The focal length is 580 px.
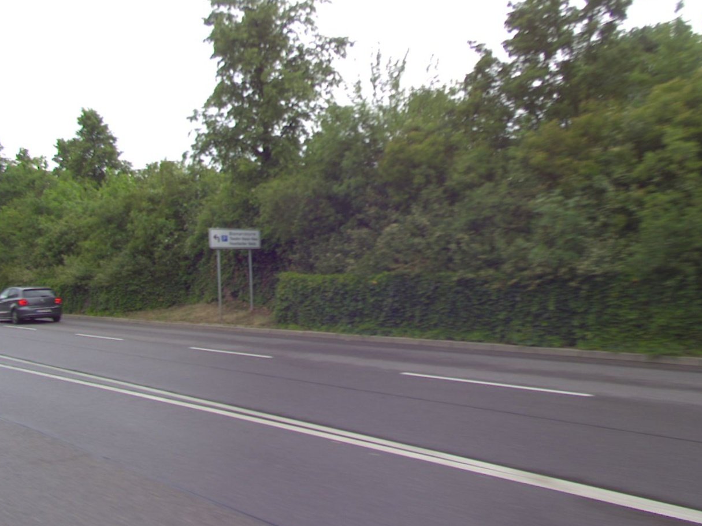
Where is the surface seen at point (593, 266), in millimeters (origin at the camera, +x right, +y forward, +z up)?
(4591, 11030, -67)

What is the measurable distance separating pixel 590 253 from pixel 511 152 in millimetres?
3992

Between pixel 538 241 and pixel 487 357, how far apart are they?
9.40ft

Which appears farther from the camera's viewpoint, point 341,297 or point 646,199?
point 341,297

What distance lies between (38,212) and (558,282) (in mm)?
31140

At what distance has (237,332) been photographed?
1707 centimetres

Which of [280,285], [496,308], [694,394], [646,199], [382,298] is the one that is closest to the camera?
[694,394]

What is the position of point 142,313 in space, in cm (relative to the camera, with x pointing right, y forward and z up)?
(-841, 2295, -198)

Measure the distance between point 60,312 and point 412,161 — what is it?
1407 cm

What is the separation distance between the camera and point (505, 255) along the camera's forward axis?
12679 millimetres

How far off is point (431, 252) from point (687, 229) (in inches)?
220

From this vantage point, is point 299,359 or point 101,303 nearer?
point 299,359

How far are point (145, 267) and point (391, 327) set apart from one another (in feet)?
44.6

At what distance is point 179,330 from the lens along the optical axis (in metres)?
19.1

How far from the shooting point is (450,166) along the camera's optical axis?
16.4 m

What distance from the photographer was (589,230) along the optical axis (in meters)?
11.6

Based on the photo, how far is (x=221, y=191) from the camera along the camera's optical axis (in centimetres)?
2631

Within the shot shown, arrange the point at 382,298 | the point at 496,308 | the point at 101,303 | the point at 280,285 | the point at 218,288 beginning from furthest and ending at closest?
the point at 101,303, the point at 218,288, the point at 280,285, the point at 382,298, the point at 496,308

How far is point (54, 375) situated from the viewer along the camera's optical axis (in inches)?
384

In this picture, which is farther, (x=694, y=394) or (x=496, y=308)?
(x=496, y=308)

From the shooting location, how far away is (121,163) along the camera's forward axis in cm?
6079

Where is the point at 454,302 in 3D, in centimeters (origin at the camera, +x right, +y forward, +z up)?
(231, 1293, -85)

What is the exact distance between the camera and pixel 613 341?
34.7 ft
